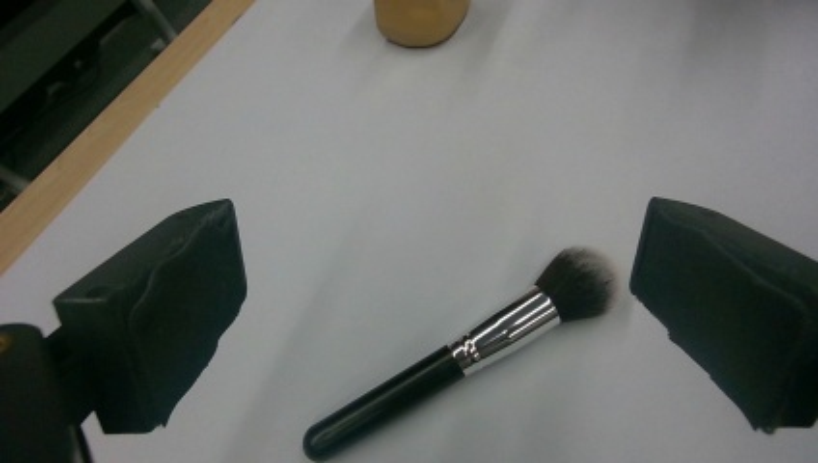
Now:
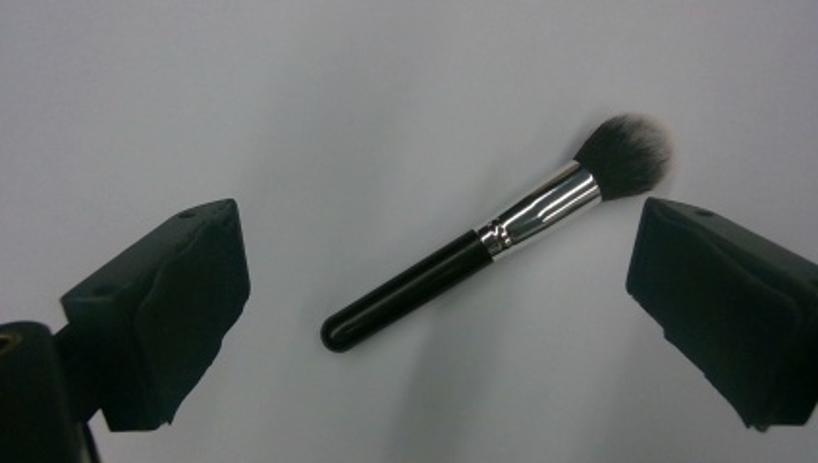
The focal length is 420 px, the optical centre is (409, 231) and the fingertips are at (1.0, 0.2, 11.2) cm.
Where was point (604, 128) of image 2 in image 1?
[556, 258]
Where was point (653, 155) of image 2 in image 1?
[597, 277]
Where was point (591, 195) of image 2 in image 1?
[549, 316]
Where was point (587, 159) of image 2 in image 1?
[545, 283]
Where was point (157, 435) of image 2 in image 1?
out of view
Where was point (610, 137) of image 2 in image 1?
[561, 264]
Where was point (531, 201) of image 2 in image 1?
[497, 319]
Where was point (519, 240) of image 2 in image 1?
[487, 354]
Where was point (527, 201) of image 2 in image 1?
[494, 319]
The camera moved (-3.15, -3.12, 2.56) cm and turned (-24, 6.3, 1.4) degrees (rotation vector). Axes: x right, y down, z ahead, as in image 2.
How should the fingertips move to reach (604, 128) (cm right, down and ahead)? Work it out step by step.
Same point in image 1: (556, 258)
Lens distortion: small
Without the rotation = (556, 258) rotated by (24, -6.3, -1.4) degrees = (511, 74)
Disparity in x = 511 - 604 = -93 px
Pixels from centre = 511 - 409 = 102 px
Depth = (focal length * move right - pixels from centre * move ahead) / disparity = (420 * (-3.15) - 102 * 2.56) / (-93) = (-1323 - 261.12) / (-93) = -1584.12 / (-93) = 17.0 cm
Right of the camera = (x - centre x) * depth / focal length = (604 - 409) * 17.0 / 420 = 7.9 cm
Down from the camera = (y - centre y) * depth / focal length = (128 - 231) * 17.0 / 420 = -4.2 cm
From the fingertips = (right, down, depth) - fingertips = (7.9, -4.2, 17.0) - (1.0, 0.2, 11.2) = (6.9, -4.4, 5.8) cm
Between the fingers? no
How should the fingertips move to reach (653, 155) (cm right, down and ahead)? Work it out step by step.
Same point in image 1: (597, 277)
Lens distortion: small
Without the rotation = (597, 277) rotated by (24, -6.3, -1.4) degrees = (549, 94)
Disparity in x = 549 - 653 = -104 px
Pixels from centre = 549 - 409 = 140 px
Depth = (focal length * move right - pixels from centre * move ahead) / disparity = (420 * (-3.15) - 140 * 2.56) / (-104) = (-1323 - 358.4) / (-104) = -1681.4 / (-104) = 16.2 cm
Right of the camera = (x - centre x) * depth / focal length = (653 - 409) * 16.2 / 420 = 9.4 cm
Down from the camera = (y - centre y) * depth / focal length = (155 - 231) * 16.2 / 420 = -2.9 cm
From the fingertips = (right, down, depth) - fingertips = (9.4, -2.9, 16.2) - (1.0, 0.2, 11.2) = (8.4, -3.1, 5.0) cm
Between the fingers? no
